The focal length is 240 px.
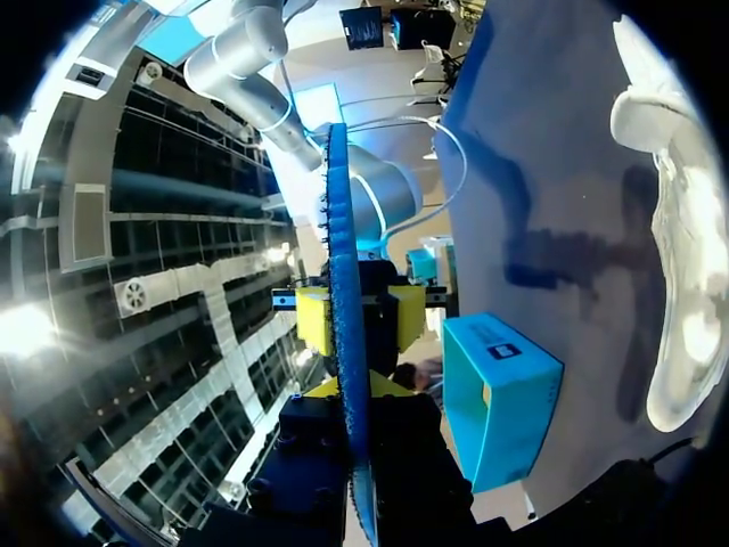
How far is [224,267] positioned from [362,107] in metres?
4.04

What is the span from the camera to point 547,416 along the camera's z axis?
27.3cm

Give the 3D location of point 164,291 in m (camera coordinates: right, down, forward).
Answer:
(-3.254, 0.200, 2.985)

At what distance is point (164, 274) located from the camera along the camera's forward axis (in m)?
3.02

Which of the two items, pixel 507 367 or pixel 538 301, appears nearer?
pixel 507 367

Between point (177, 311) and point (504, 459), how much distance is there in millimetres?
4489

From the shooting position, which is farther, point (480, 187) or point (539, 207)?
point (480, 187)

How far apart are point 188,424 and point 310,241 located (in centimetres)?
383.0

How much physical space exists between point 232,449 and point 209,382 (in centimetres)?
153.9

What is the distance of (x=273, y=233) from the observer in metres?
5.90

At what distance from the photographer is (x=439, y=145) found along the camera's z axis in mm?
790

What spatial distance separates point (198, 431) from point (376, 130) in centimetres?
516.3

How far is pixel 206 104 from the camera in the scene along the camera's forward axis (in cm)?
356.2

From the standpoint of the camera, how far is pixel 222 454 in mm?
3154

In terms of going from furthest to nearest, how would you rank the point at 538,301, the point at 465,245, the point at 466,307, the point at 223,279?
the point at 223,279, the point at 466,307, the point at 465,245, the point at 538,301

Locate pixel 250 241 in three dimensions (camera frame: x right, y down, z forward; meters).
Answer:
(-2.600, -0.881, 5.124)

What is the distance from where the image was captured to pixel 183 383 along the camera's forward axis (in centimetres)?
299.5

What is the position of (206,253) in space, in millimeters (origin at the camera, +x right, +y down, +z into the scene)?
(-3014, -494, 3965)

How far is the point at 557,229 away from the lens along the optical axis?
0.27 m

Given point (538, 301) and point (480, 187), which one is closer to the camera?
point (538, 301)

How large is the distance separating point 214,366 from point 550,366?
4845 millimetres

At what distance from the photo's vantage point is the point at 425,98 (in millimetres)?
1558

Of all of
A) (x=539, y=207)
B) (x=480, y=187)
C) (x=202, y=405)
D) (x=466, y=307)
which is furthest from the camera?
(x=202, y=405)
